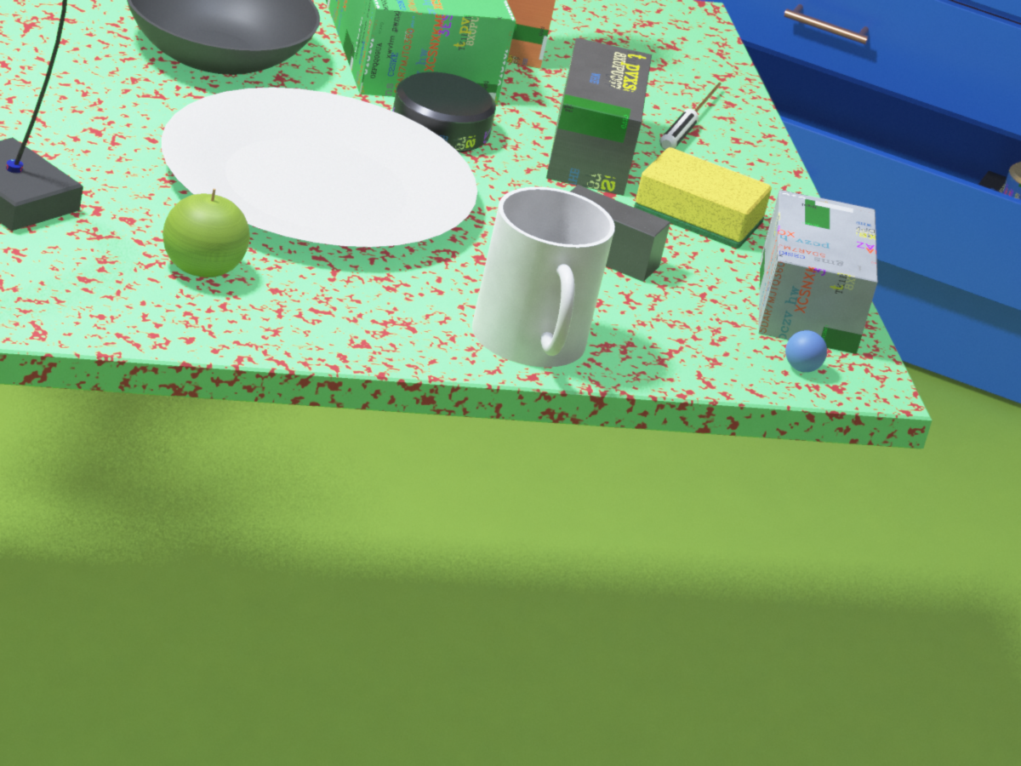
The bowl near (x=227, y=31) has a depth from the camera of 3.1 meters.
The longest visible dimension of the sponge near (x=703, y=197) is 0.1 meters.
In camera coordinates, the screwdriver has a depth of 3.1 meters.
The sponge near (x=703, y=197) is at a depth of 2.9 meters.
